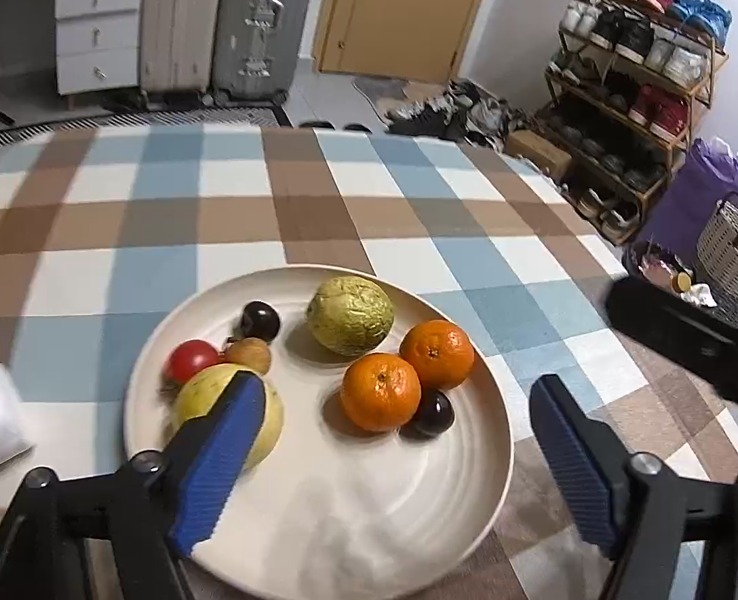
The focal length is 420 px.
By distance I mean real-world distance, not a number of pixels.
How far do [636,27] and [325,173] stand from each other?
4.554ft

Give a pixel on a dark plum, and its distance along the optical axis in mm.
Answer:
(432, 412), 215 mm

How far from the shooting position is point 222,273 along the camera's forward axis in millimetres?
282

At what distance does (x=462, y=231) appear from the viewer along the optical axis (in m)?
0.385

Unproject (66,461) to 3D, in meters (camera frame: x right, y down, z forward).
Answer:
(-0.159, 0.088, 0.164)

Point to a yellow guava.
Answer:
(273, 415)

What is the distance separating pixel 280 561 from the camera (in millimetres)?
159

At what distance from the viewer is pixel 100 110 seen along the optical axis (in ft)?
4.223

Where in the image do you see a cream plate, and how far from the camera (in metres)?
(340,518), 0.183 metres

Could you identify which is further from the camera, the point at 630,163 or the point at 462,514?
the point at 630,163

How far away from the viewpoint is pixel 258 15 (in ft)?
4.067

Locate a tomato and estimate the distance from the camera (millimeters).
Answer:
(192,359), 194 millimeters

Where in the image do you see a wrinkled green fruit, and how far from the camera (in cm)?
(351, 316), 22.4 cm

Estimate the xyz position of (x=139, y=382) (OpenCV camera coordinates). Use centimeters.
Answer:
(-11.4, 4.3, 18.3)

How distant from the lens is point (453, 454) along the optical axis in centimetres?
21.9

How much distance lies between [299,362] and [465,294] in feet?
0.483

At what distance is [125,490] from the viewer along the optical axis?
69 mm

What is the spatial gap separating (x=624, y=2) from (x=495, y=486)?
1656 mm

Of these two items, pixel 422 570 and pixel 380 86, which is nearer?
pixel 422 570

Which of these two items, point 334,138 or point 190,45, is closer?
point 334,138

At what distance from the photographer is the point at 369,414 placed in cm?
20.4

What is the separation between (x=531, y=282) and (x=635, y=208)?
133.0 centimetres
